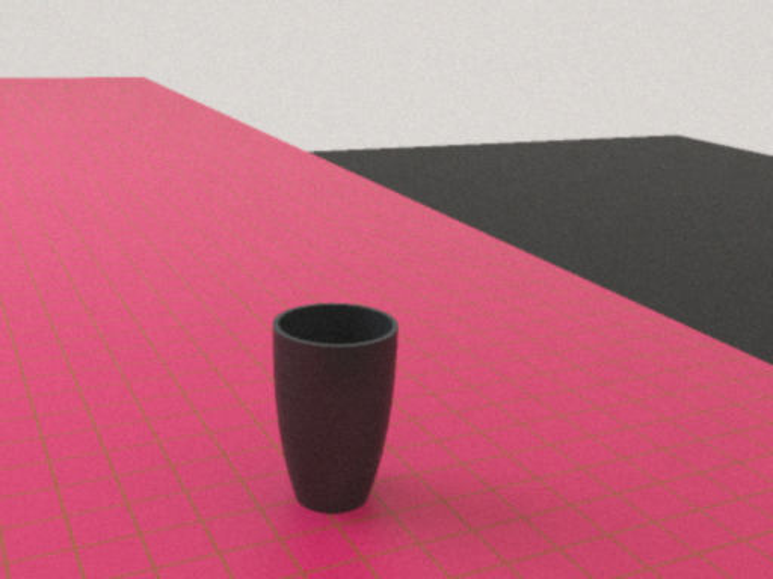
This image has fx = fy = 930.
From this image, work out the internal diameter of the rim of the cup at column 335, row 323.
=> around 0.046 meters
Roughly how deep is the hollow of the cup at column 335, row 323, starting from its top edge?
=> around 0.071 meters
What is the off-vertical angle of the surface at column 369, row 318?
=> around 1 deg
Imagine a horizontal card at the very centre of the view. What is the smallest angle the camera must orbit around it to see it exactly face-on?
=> around 72 deg
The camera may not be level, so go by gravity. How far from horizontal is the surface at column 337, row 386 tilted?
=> around 88 deg
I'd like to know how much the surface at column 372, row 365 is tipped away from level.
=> around 89 deg
